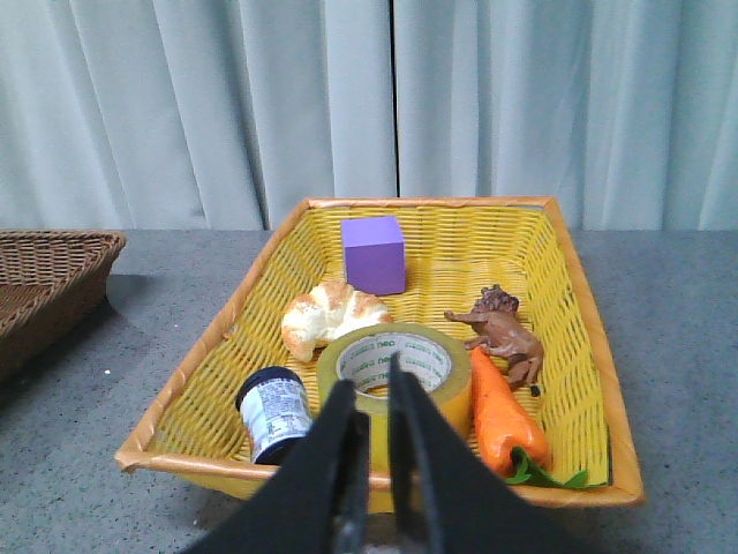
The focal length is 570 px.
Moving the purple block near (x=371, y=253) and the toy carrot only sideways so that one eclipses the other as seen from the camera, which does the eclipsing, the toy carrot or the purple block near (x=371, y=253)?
The toy carrot
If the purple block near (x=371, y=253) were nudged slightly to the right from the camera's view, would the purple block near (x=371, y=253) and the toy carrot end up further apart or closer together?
Closer together
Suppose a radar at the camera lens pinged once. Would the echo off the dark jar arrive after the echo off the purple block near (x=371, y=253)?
No
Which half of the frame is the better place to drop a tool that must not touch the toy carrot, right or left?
Left
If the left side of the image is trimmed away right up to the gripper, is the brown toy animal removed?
No
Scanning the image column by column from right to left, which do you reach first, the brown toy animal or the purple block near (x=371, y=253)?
The brown toy animal
